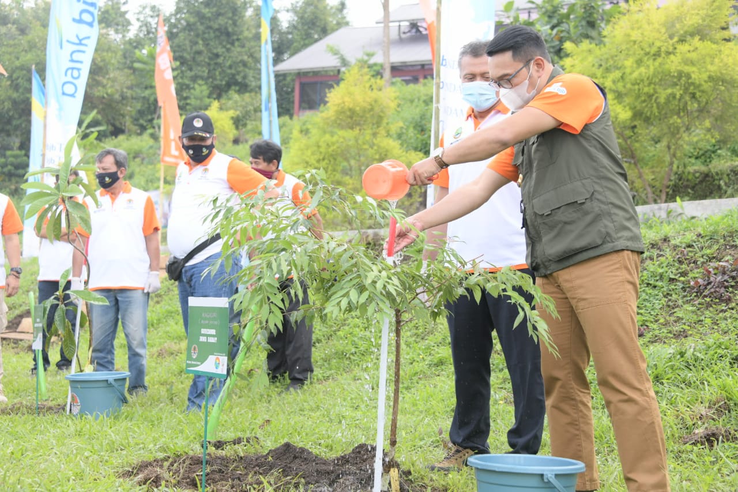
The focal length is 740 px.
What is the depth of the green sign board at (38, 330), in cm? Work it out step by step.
Endpoints: (38, 304), (37, 350)
Actual span ≈ 33.7 cm
Span in the image = sqrt((38 - 37)^2 + (350 - 304)^2) = 46 px
Distance from the camera = focal length * actual span / span in the image = 740 * 33.7 / 46 = 542.1 cm
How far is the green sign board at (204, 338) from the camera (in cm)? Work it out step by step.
Endpoints: (210, 297), (207, 376)
Actual span ≈ 35.0 cm
Span in the image = sqrt((210 - 207)^2 + (376 - 297)^2) = 79 px
Distance from the camera = focal length * actual span / span in the image = 740 * 35.0 / 79 = 327.8 cm
